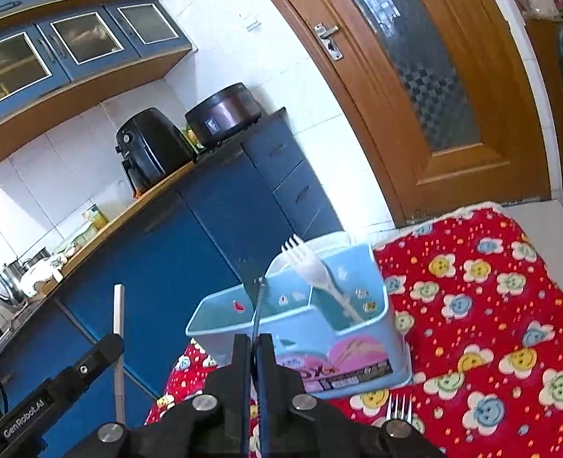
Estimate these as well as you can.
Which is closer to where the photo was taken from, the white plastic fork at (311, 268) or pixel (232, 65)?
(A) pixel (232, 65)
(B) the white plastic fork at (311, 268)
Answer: B
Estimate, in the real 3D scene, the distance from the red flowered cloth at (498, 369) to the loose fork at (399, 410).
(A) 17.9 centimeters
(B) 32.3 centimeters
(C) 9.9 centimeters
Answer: C
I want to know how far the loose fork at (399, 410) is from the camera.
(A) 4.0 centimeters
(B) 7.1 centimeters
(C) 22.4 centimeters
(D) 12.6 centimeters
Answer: C
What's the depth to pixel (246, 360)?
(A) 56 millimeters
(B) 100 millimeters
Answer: B
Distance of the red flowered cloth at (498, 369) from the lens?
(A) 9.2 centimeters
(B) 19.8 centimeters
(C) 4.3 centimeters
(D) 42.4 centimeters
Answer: B
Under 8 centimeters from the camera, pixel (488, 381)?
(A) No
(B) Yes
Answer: A
